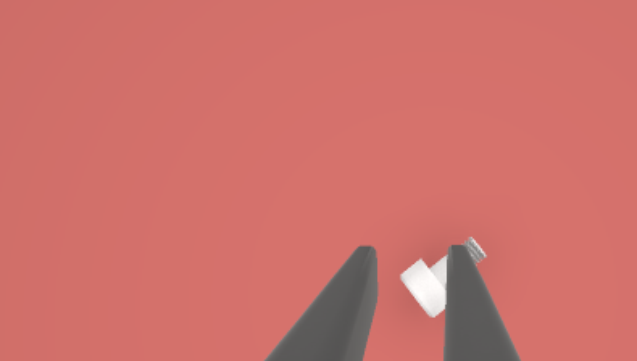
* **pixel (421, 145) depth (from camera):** 488 millimetres
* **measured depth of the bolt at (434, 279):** 447 millimetres
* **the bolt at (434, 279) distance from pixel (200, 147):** 164 millimetres
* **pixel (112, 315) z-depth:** 501 millimetres
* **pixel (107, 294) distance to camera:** 503 millimetres
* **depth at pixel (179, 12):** 520 millimetres
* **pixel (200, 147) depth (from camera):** 507 millimetres
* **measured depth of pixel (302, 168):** 497 millimetres
